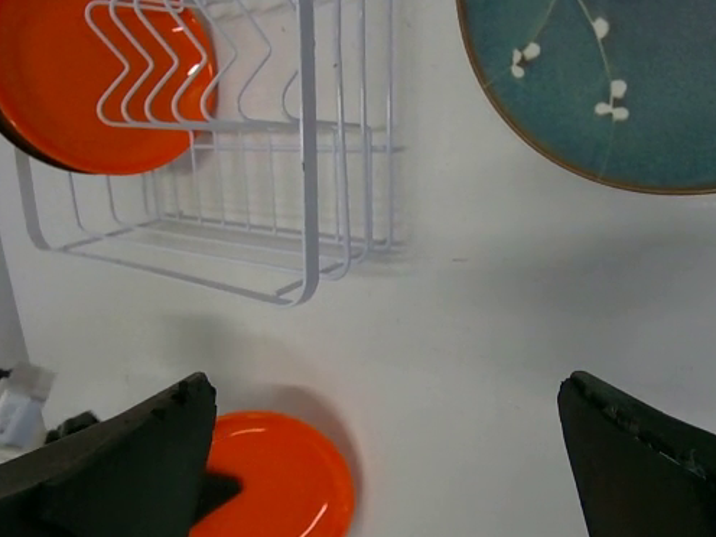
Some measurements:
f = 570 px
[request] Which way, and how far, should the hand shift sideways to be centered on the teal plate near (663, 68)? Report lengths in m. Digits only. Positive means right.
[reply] 0.123
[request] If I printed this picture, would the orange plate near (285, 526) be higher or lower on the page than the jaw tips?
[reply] lower
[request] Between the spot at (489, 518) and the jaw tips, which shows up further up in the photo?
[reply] the jaw tips
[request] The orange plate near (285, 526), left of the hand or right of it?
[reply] left
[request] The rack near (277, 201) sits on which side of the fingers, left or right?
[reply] left
